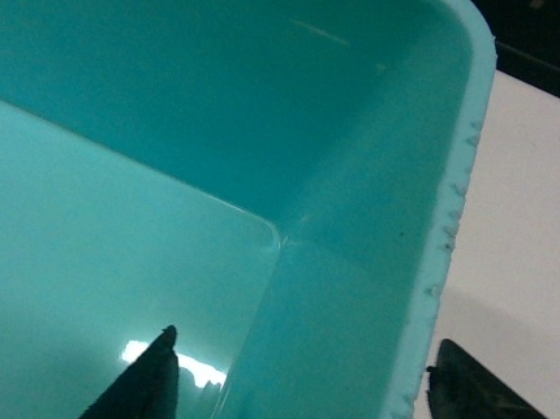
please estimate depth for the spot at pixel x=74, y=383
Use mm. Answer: ~150 millimetres
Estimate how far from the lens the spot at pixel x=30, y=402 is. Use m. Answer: ~0.147 metres
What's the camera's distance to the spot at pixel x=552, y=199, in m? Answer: ~0.211 metres
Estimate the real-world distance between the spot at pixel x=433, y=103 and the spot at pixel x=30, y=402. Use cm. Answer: ~13.6 centimetres
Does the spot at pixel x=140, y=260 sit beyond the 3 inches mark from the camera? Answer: yep
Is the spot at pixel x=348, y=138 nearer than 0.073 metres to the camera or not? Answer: nope
